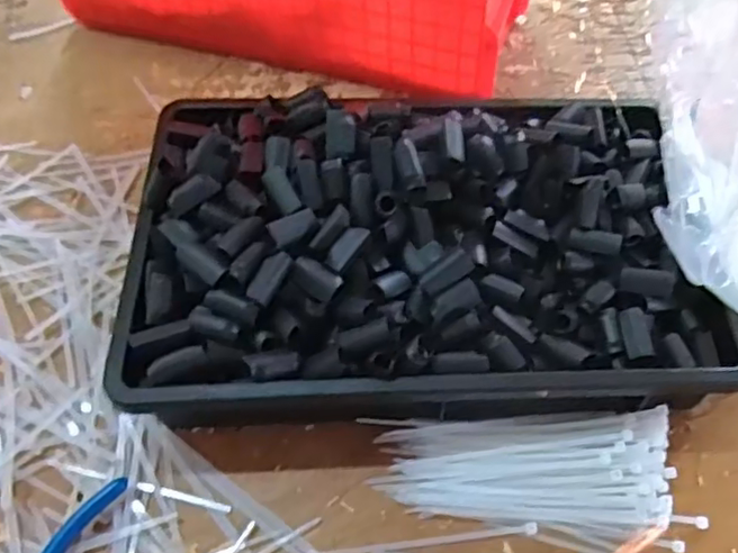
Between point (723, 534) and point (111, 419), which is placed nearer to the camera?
point (723, 534)

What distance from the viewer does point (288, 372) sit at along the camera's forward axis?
38.2 centimetres

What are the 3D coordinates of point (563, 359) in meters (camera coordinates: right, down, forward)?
(0.112, 0.048, 0.382)

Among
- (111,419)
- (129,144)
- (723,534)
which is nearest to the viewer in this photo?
(723,534)

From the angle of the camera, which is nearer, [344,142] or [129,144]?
[344,142]

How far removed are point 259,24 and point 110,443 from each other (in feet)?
1.228

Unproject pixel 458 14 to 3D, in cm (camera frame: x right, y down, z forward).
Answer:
(7.1, -19.6, 54.4)

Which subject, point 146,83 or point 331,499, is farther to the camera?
point 146,83

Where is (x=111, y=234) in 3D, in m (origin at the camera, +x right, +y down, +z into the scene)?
(-0.184, -0.027, 0.532)

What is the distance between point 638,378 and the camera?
0.382 meters

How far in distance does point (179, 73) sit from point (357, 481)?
0.414 meters

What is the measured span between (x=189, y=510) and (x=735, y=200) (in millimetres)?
350

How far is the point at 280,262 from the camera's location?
15.94 inches

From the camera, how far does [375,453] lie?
0.418 m

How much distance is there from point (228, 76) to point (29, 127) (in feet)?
0.541

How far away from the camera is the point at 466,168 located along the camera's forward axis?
449 millimetres

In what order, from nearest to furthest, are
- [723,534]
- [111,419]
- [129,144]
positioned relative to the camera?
[723,534]
[111,419]
[129,144]

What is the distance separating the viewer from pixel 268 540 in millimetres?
387

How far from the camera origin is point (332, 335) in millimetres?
401

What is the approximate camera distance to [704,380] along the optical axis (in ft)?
1.241

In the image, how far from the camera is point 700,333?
0.408 meters

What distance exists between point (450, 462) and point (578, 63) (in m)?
0.418

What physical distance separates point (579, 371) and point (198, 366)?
0.702ft
